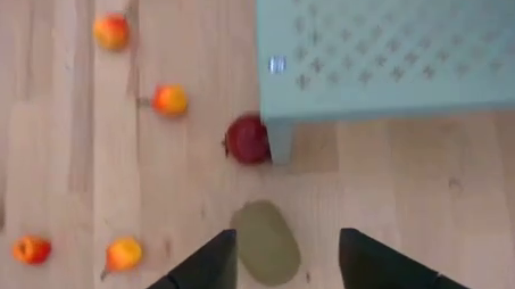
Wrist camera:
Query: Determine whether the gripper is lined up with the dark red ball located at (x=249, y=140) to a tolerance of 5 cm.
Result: yes
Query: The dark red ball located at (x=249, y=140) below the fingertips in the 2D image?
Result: No.
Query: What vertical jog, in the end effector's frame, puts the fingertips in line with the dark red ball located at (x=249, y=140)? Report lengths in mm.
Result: Move the gripper 22 mm down.
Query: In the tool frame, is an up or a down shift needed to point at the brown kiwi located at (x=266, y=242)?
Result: The gripper should go down.
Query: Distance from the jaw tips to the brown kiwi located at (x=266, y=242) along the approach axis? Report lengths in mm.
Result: Looks like 165 mm.
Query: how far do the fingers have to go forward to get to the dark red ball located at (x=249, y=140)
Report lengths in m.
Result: 0.206 m or so.
